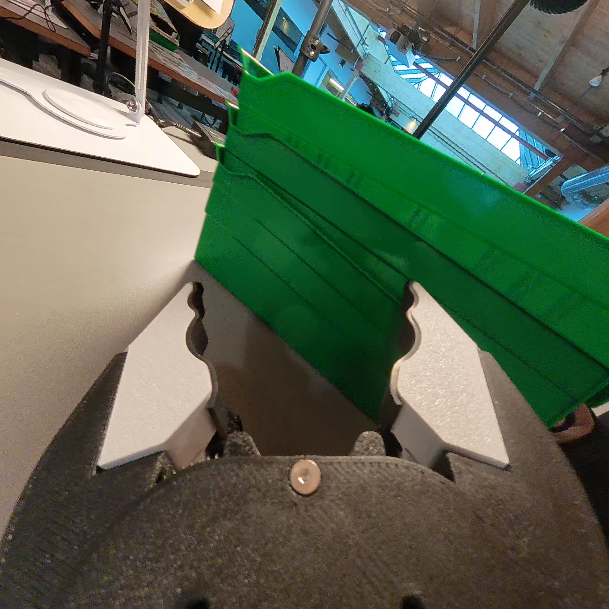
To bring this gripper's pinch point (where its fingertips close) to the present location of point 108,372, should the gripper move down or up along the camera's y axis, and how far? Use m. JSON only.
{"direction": "down", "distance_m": 0.037}

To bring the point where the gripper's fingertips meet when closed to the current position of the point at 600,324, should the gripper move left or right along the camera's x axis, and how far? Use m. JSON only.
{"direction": "right", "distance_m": 0.135}

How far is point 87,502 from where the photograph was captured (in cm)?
5.0

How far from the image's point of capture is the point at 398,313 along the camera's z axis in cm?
16.0

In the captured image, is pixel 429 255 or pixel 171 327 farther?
pixel 429 255

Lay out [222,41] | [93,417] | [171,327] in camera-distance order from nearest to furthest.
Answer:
1. [93,417]
2. [171,327]
3. [222,41]

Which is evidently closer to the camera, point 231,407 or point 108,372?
point 108,372

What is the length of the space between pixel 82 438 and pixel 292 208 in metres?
0.153

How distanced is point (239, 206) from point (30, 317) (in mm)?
139

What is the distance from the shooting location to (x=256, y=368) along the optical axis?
0.641 feet

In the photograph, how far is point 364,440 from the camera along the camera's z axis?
0.195 ft

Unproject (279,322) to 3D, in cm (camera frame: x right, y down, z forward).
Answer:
(-2.2, 1.5, 21.8)

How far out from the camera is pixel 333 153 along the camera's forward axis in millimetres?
149

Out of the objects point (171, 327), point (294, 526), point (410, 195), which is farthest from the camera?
point (410, 195)

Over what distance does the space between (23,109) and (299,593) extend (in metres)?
0.402

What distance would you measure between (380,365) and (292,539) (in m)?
0.152

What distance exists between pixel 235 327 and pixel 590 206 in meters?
6.943

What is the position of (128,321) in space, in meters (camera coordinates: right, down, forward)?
(-0.113, 0.011, 0.164)

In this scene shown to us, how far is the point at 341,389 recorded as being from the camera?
0.712 feet

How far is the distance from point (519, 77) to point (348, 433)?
657.6cm

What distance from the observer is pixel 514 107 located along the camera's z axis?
4.599 metres

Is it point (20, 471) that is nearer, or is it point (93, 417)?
point (93, 417)

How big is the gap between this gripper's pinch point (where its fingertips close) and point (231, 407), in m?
0.095

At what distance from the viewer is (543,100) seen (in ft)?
13.589

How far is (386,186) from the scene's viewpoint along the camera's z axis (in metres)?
0.142

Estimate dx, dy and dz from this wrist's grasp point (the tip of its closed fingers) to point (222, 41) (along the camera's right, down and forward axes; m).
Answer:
(-1.186, -3.809, 3.558)

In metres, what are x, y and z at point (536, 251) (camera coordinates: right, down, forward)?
(0.106, -0.024, 0.117)
